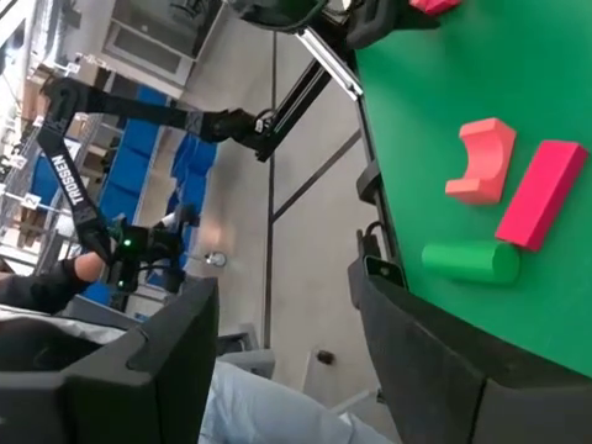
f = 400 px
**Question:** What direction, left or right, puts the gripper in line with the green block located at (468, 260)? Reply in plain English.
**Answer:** With respect to the fingers, the green block located at (468, 260) is located on the right.

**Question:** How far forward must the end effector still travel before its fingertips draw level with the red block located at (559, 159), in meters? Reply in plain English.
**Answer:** In the gripper's forward direction, the gap from the tips to the red block located at (559, 159) measures 0.17 meters.

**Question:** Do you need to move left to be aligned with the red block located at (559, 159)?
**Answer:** No.

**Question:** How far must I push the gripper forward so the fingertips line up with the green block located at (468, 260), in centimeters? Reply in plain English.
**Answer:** The forward offset of the green block located at (468, 260) from the gripper's fingertips along the gripper's pointing direction is 16 centimeters.

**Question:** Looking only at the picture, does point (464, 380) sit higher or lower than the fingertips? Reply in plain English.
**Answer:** In the picture, point (464, 380) appears lower than the fingertips.

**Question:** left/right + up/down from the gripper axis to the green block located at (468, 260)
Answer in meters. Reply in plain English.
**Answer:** The alignment correction needed for the green block located at (468, 260) in the end effector's frame is 0.15 meters to the right and 0.07 meters down.

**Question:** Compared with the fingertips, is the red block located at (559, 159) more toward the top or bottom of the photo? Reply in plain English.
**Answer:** The red block located at (559, 159) is closer to the top edge than the fingertips.

